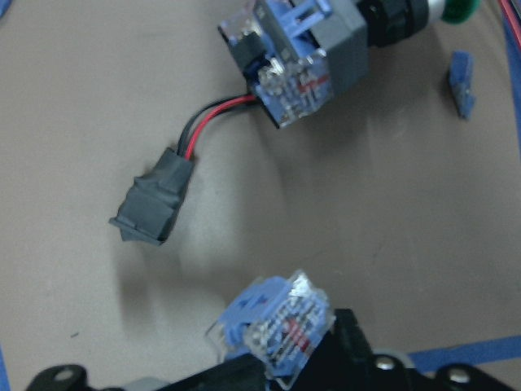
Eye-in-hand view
Question: How far laterally do the gripper fingers have to travel to be aligned with the black connector at (x=147, y=215) in mm? Return JSON. Count right as positive.
Answer: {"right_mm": -56}

Question: How far above or below the gripper's pointing line is the black connector at (x=147, y=215) in the wrist camera image in mm? Return JSON. Count down as positive.
Answer: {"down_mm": -52}

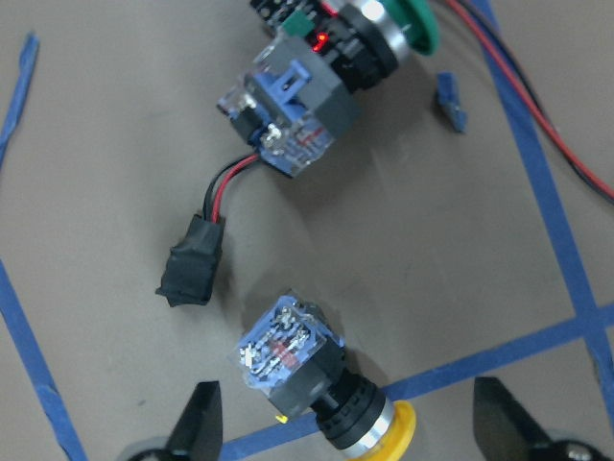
Question: How far laterally do the gripper fingers have to travel to be aligned with the black connector at (x=188, y=278) in mm? Return JSON. Count right as positive.
Answer: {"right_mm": -62}

Question: How far above or below the gripper's pointing line is the black connector at (x=188, y=278) in the wrist camera image in mm? Return JSON. Count down as positive.
Answer: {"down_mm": -36}

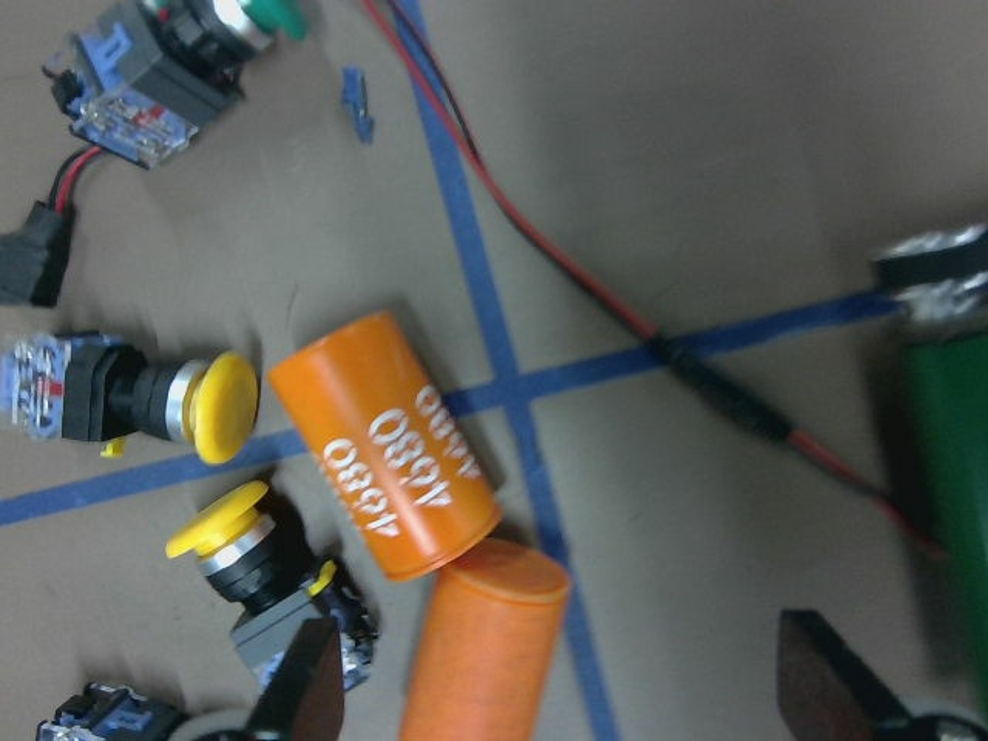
Question: How far laterally do the gripper fingers have to travel to be aligned with the black connector at (x=33, y=250) in mm? Return JSON. Use signs: + is right.
Answer: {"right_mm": -177}

Question: How far above or below the gripper's pointing line is the black connector at (x=33, y=250) in the wrist camera image in mm? Return JSON. Count down as positive.
Answer: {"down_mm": -90}

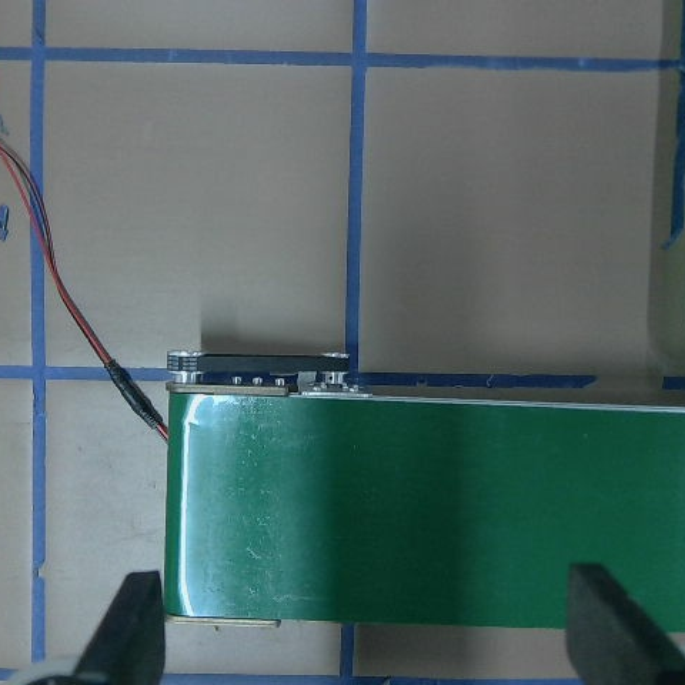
Question: How far laterally do the gripper fingers have to travel to be aligned with the black connector at (x=130, y=391) in mm? Return JSON. Use signs: + is right.
Answer: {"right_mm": -150}

